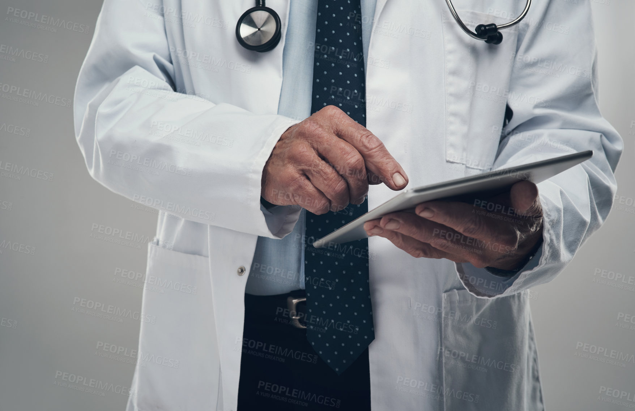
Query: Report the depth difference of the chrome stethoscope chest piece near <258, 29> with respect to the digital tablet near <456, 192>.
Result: 186 mm
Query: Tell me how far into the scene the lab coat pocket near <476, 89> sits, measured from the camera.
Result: 574 mm
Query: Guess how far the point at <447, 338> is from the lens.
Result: 541 mm
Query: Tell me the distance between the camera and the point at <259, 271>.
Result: 566 mm
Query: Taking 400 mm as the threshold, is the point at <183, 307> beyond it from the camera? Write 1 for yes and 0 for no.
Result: 1
